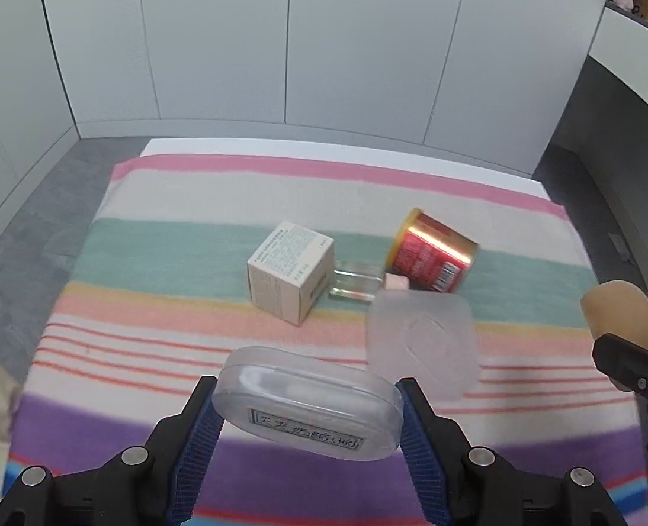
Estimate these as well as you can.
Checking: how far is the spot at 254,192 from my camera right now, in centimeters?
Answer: 36.8
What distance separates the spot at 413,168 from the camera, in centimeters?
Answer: 42.4
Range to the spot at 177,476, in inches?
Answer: 2.5
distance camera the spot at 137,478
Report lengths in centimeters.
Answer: 6.0
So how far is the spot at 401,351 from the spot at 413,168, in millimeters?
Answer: 259
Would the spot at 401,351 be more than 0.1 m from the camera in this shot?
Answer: yes
